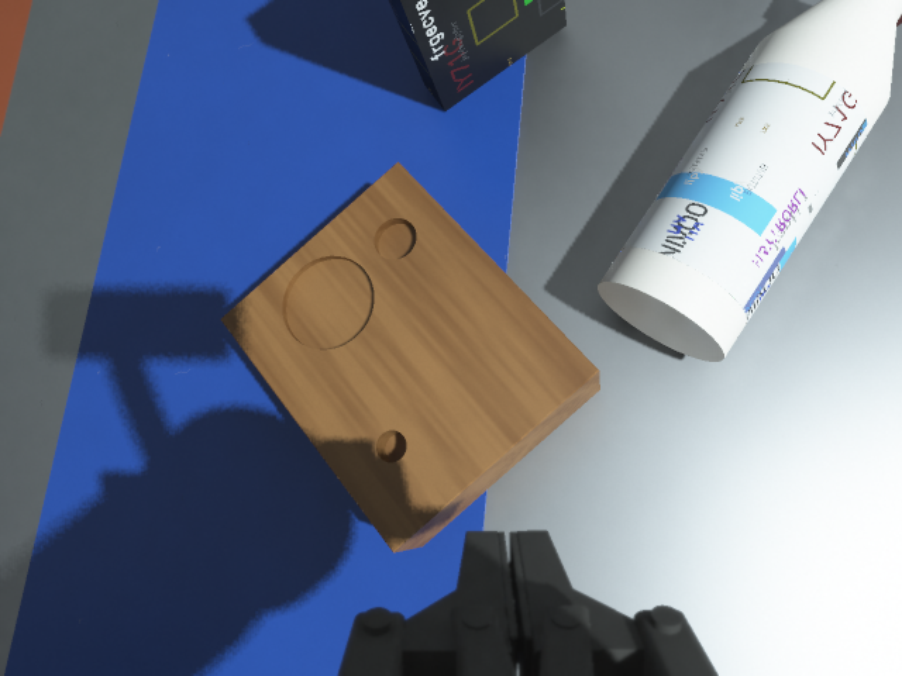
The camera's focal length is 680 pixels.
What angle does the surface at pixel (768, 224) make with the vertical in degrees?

56 degrees

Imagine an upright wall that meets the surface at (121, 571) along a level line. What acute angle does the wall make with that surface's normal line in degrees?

0 degrees

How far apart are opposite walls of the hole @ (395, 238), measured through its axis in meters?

0.017 m

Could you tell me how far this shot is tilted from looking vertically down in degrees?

19 degrees

